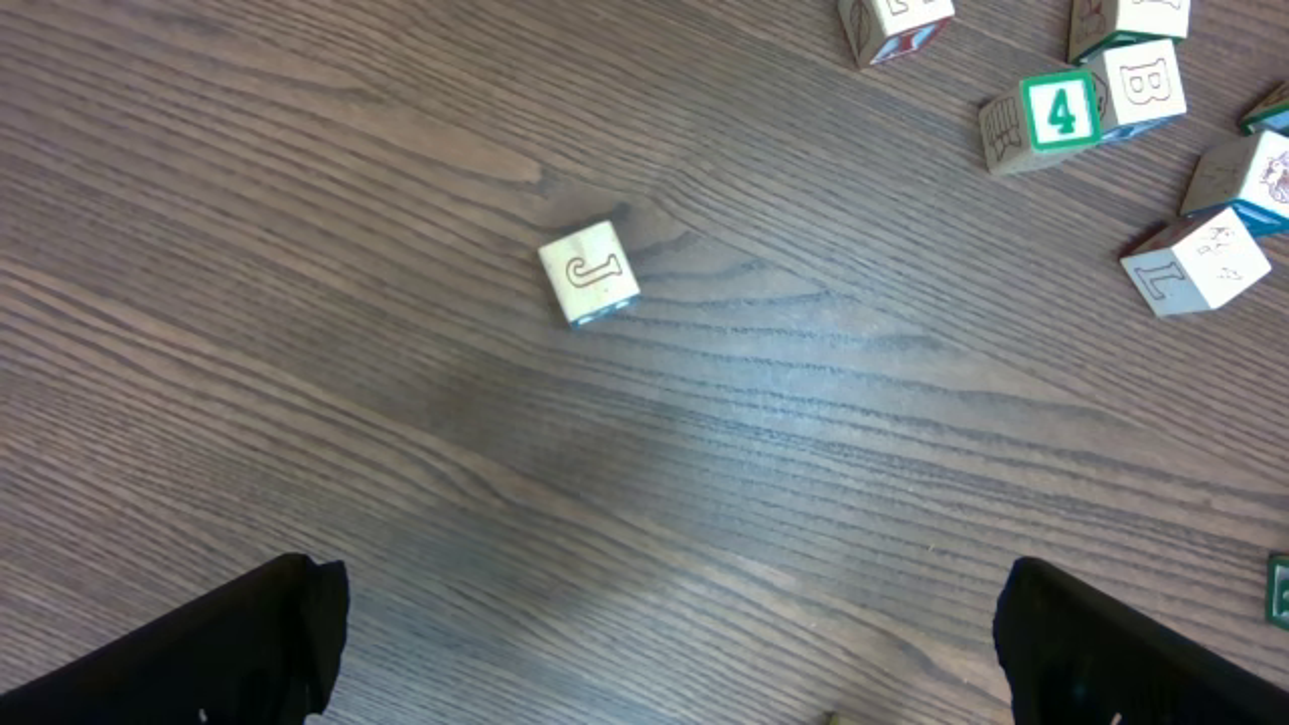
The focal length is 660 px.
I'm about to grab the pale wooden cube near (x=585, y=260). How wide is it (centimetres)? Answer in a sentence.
For the pale wooden cube near (x=585, y=260), the width is 2.9 cm.
